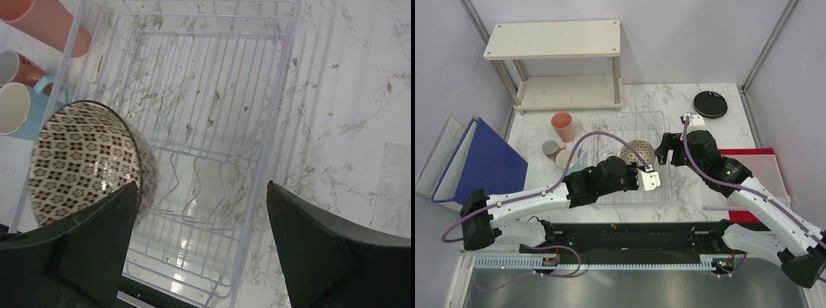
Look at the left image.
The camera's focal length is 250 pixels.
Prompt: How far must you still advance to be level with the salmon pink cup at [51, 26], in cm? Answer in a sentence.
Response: Along the tool axis, the salmon pink cup at [51, 26] sits beyond the tool tip by 34.7 centimeters.

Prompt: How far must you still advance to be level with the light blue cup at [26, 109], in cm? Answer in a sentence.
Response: Along the tool axis, the light blue cup at [26, 109] sits beyond the tool tip by 20.6 centimeters.

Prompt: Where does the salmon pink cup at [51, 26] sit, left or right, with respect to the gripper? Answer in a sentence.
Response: For alignment with the salmon pink cup at [51, 26], the direction of travel is left.

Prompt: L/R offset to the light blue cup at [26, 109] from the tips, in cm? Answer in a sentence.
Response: Seen from the wrist camera, the light blue cup at [26, 109] is offset from the fingertips by 25.7 centimeters left.

